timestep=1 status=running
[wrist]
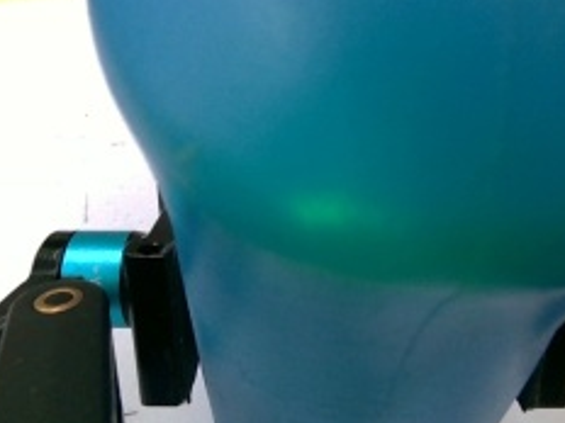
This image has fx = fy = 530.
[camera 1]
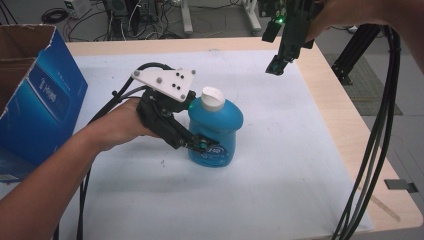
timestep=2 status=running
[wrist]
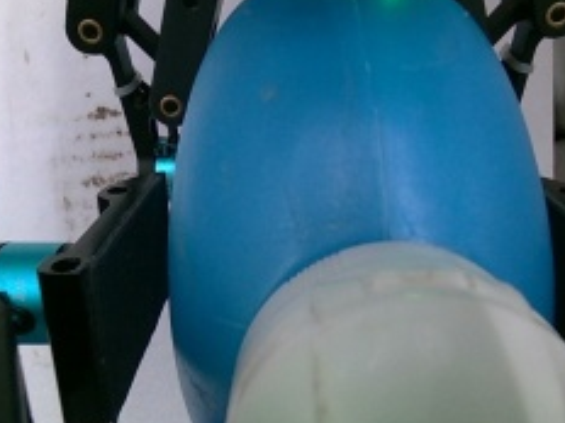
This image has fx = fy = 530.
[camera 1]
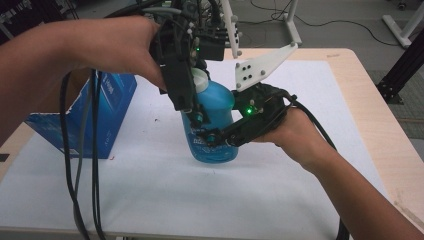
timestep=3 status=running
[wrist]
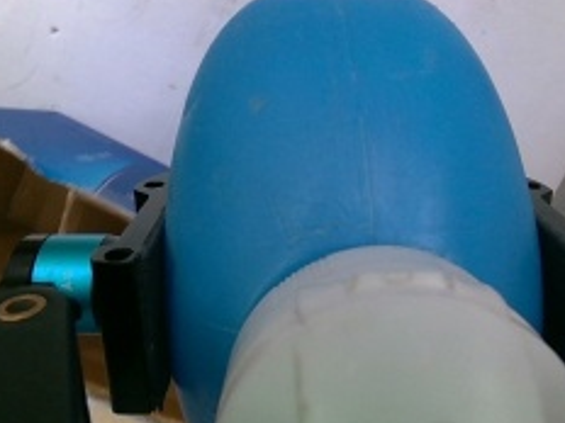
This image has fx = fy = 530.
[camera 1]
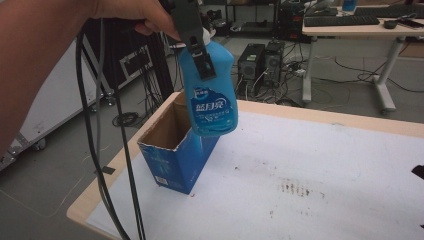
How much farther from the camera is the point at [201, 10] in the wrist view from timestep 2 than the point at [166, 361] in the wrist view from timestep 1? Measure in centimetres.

2.6

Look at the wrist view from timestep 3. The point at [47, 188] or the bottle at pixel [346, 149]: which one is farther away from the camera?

point at [47, 188]

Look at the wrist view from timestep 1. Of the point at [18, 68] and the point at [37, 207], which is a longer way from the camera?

point at [18, 68]

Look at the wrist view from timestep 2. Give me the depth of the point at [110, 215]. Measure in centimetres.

8.9

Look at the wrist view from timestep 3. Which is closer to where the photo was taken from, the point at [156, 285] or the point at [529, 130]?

point at [156, 285]

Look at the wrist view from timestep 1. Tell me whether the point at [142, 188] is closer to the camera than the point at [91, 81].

yes

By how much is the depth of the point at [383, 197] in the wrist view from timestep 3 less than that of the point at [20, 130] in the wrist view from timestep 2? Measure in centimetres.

19.2

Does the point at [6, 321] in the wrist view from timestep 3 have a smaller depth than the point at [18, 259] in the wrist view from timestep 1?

yes

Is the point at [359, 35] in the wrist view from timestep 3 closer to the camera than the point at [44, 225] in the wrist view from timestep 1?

yes

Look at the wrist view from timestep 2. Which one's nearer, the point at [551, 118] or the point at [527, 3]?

point at [527, 3]

